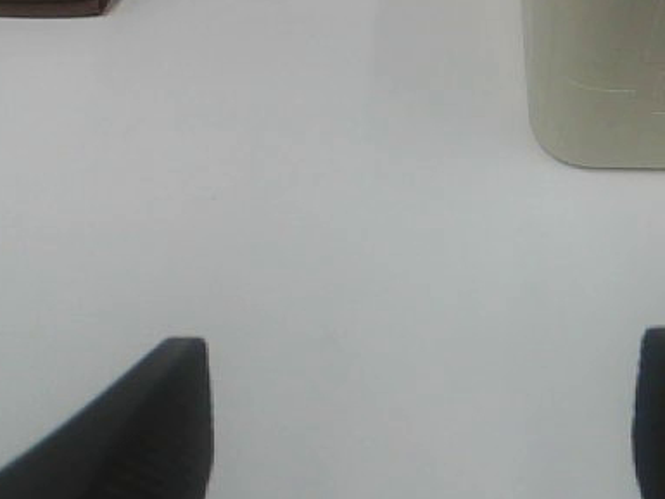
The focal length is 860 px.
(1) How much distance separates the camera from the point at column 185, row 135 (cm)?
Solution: 46.8 centimeters
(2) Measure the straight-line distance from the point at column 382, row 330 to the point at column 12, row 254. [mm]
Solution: 182 millimeters
